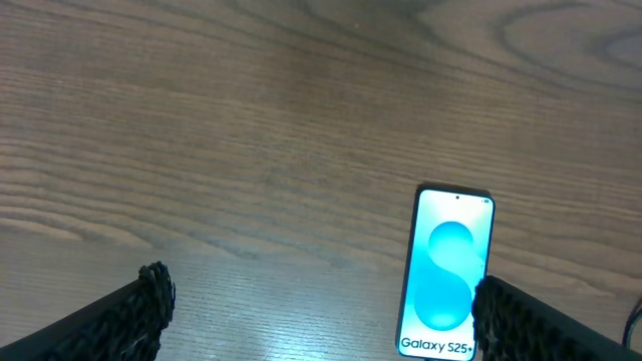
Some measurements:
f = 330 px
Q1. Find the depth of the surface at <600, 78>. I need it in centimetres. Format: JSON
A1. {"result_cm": 32.6}

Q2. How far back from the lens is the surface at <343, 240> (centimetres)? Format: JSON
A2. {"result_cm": 30.4}

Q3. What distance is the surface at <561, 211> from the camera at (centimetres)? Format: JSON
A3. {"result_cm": 32.2}

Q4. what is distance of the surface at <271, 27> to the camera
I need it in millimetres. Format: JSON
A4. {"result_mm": 300}

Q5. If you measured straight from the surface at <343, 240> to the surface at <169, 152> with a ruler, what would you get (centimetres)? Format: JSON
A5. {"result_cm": 17.7}

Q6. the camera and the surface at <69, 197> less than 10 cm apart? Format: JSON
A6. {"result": false}

